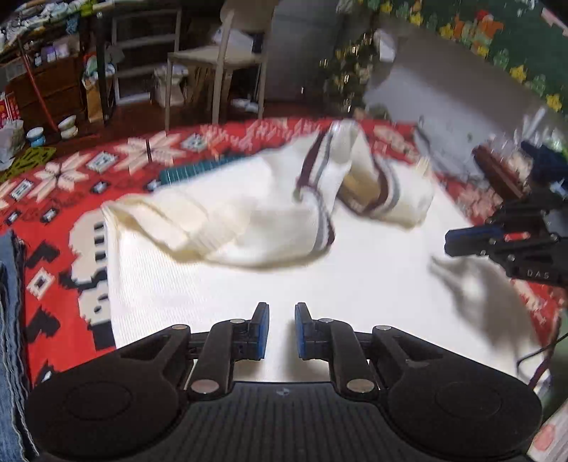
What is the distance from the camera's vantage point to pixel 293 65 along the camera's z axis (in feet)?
4.705

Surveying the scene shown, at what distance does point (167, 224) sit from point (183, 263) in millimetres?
43

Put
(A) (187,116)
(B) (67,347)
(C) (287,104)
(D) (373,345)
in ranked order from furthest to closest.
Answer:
1. (C) (287,104)
2. (A) (187,116)
3. (B) (67,347)
4. (D) (373,345)

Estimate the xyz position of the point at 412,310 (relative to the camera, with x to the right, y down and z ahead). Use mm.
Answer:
(115, 56, 212)

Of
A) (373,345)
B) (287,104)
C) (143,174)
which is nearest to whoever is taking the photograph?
(373,345)

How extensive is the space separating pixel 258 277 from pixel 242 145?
20.8 cm

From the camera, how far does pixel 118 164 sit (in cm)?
26.7

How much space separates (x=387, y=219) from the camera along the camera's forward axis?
0.274 meters

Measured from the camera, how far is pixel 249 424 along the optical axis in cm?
4.7

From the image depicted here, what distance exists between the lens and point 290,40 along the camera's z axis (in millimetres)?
1269

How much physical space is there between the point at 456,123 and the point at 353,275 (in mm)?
1313

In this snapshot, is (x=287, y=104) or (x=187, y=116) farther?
(x=287, y=104)

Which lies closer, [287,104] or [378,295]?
[378,295]

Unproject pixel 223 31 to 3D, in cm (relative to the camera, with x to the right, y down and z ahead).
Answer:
(-22.4, -79.8, 71.4)

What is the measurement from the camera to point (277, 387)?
2.40 inches

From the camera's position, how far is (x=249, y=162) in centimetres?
27.4

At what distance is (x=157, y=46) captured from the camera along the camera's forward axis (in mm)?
1196

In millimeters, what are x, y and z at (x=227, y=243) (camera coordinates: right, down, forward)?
(-46, -3, 211)

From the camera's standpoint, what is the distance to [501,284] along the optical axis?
260mm

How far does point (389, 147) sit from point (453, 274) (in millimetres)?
273

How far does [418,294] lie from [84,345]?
0.946 ft

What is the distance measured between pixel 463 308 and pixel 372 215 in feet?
0.467

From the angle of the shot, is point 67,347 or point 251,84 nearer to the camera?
point 67,347
